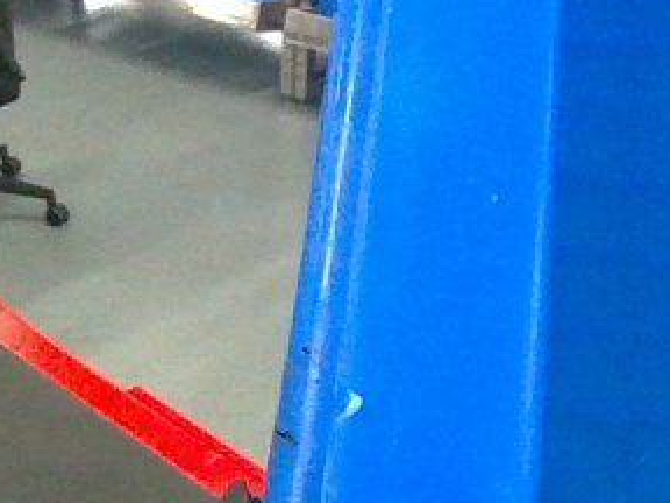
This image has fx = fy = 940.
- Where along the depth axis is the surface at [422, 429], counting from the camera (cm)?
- 7 cm
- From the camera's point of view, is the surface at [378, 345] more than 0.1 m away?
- No
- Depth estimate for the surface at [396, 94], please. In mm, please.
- 78 mm
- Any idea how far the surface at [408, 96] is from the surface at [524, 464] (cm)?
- 3 cm
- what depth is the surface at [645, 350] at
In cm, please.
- 24 cm
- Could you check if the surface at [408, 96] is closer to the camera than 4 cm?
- No
